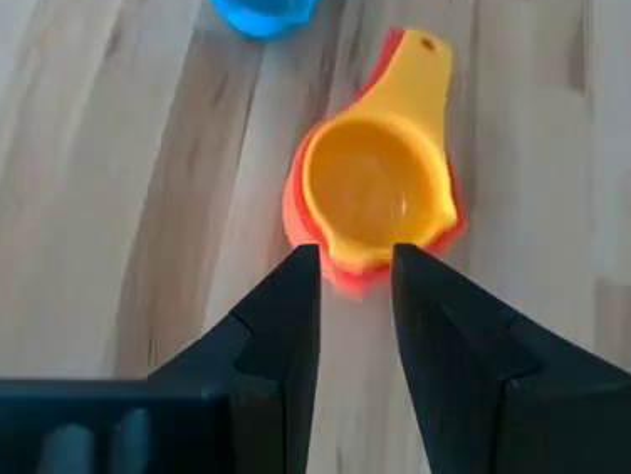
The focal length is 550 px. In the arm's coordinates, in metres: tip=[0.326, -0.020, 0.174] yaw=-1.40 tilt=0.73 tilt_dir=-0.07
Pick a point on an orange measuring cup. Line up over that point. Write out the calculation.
Orange measuring cup: pixel (370, 194)
Spot straight below the gripper: (259, 336)
Offset right in the image ≈ 0.050 m
Offset up in the image ≈ 0.068 m
Image right, in the arm's axes = (cos(yaw), sin(yaw)) = (cos(-1.40), sin(-1.40)) = (0.170, -0.985)
Image up, in the arm's axes = (-sin(yaw), cos(yaw)) = (0.985, 0.170)
Move = offset right × image right + offset up × image up = 0.050 × (0.170, -0.985) + 0.068 × (0.985, 0.170) = (0.075, -0.038) m
Target = tip + move = (0.326, -0.020) + (0.075, -0.038) = (0.401, -0.058) m
Distance to move = √(0.075² + (-0.038)²) = 0.084 m
Lined up before moving (within 0.02 m)? 0.084 ≥ 0.02, so no
